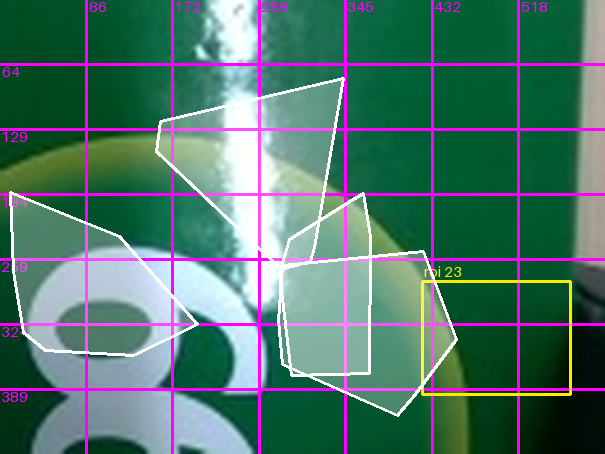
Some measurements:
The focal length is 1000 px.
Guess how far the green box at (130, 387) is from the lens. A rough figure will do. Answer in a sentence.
The estimated depth of the green box at (130, 387) from the camera is 80 mm.
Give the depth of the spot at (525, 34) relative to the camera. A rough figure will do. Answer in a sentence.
The distance between the lens and the spot at (525, 34) is 86 mm.
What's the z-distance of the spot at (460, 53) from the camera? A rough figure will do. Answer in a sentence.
The spot at (460, 53) has a depth from the camera of 85 mm.
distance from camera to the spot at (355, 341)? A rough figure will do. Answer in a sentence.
From the viewpoint of this photo, the spot at (355, 341) is 85 mm away.
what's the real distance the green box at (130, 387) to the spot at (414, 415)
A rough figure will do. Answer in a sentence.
The vector from the green box at (130, 387) to the spot at (414, 415) has a length of 24 mm.
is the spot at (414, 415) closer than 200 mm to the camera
yes
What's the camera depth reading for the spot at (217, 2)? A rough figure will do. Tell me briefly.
The spot at (217, 2) is at a depth of 79 mm.
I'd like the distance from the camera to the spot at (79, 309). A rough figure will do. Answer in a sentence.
The spot at (79, 309) has a depth from the camera of 79 mm.
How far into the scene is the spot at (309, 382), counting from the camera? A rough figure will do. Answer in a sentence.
The distance from the camera to the spot at (309, 382) is 84 mm.
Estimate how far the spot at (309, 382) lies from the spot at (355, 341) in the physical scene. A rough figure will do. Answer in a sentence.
A string stretched from the spot at (355, 341) to the spot at (309, 382) would measure 5 mm.
